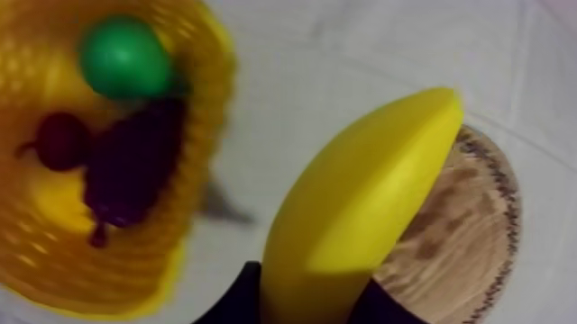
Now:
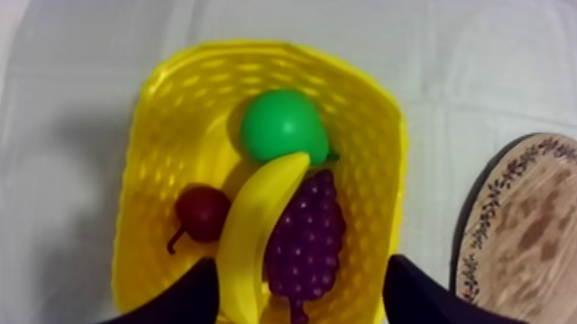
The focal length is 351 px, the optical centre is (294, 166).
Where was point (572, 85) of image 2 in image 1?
[510, 77]
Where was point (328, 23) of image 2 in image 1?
out of view
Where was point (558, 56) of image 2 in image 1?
[502, 41]
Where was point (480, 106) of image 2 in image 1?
[382, 71]
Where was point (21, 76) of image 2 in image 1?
out of view
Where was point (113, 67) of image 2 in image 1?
out of view
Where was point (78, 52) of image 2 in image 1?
out of view
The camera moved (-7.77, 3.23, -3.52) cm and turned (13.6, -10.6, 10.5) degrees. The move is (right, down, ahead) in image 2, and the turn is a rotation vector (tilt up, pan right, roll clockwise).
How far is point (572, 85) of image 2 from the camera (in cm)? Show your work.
Match in image 1: (510, 77)
Lens distortion: too large to triangulate
Estimated depth ≈ 34.8 cm
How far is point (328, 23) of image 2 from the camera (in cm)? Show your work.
Match in image 1: out of view, so can't triangulate
Estimated depth ≈ 35.2 cm
